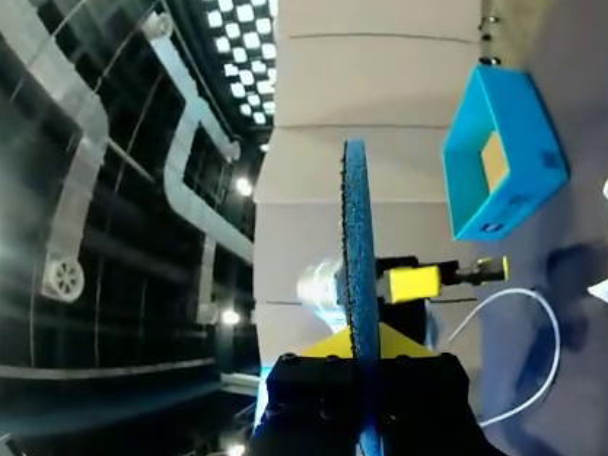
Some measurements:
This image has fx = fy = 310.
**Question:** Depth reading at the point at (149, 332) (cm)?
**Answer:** 503

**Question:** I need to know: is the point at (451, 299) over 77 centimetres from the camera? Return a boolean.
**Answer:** true

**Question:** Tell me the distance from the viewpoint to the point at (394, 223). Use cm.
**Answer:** 194

